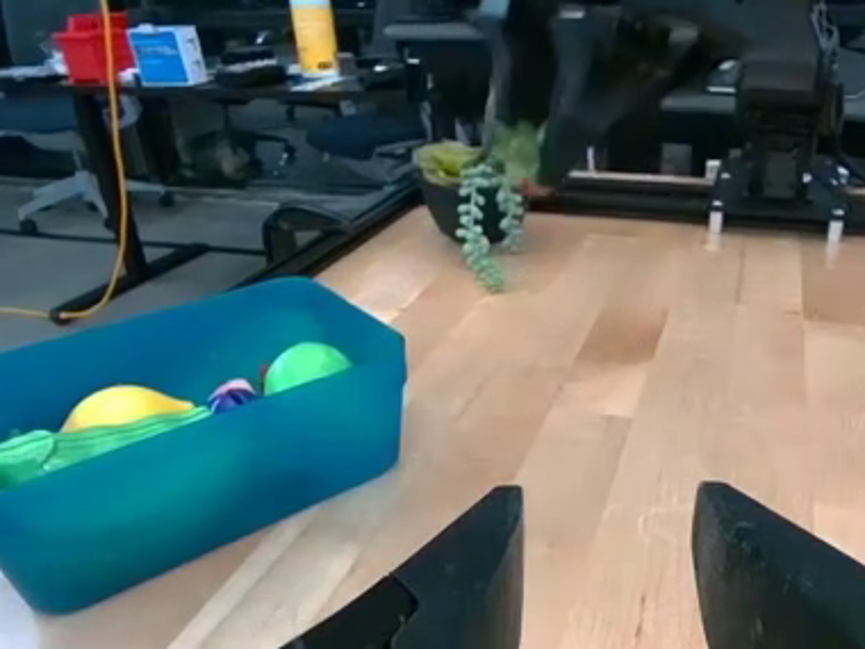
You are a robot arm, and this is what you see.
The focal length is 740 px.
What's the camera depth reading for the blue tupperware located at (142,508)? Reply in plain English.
The blue tupperware located at (142,508) sits 28.6 centimeters from the camera.
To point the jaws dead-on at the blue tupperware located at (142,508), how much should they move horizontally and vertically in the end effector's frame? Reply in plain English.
The alignment correction needed for the blue tupperware located at (142,508) in the gripper's own frame is 16.4 centimeters to the left and 8.4 centimeters down.
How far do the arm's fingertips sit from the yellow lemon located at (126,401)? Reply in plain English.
The yellow lemon located at (126,401) lies roughly 31.4 centimeters from the fingertips.
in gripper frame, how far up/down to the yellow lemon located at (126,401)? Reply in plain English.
For the arm to point straight at the yellow lemon located at (126,401), its up/down shift in gripper coordinates is 6.7 centimeters down.
